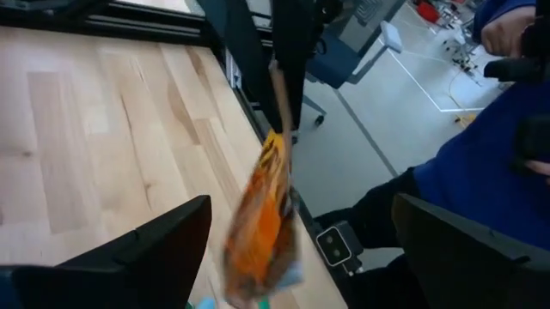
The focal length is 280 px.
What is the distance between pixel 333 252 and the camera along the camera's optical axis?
0.36 m

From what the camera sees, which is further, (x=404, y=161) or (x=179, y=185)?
(x=404, y=161)

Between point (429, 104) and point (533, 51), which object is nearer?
point (533, 51)

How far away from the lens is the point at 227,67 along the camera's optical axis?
50.7 centimetres

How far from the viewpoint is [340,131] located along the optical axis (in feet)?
7.01

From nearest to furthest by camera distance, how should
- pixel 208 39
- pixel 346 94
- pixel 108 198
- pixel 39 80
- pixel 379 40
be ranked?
pixel 108 198, pixel 39 80, pixel 208 39, pixel 379 40, pixel 346 94

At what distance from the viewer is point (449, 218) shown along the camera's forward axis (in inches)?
3.26

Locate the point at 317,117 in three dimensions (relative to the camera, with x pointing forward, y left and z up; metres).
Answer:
(2.069, -0.297, 0.297)

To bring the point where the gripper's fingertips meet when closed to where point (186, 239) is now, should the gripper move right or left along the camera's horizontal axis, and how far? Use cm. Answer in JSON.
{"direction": "left", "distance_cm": 3.8}

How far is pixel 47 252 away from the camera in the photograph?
24.7 cm

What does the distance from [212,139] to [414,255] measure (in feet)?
1.15

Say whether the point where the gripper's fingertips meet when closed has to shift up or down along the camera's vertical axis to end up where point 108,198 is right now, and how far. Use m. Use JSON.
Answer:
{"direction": "down", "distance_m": 0.026}

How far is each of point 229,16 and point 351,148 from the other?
2.08 meters

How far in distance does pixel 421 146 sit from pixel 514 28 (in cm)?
254.7

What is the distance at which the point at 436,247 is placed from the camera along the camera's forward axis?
8.1 cm

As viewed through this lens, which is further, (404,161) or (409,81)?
(409,81)

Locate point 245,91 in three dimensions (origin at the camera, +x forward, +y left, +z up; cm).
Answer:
(51.3, 5.9, 12.1)

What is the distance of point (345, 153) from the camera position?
2.00 meters

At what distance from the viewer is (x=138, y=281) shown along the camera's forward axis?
61mm

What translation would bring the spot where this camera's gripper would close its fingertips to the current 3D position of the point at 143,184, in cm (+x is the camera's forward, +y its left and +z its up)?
(21.3, 16.6, -1.2)

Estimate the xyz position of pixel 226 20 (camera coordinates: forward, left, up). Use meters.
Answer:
(0.085, 0.016, 0.042)

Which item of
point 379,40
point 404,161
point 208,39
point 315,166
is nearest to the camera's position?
point 208,39

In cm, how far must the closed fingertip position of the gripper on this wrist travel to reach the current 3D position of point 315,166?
168.5

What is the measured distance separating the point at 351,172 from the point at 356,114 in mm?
688

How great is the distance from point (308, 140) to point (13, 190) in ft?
5.58

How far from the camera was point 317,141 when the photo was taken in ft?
6.32

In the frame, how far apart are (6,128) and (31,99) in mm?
47
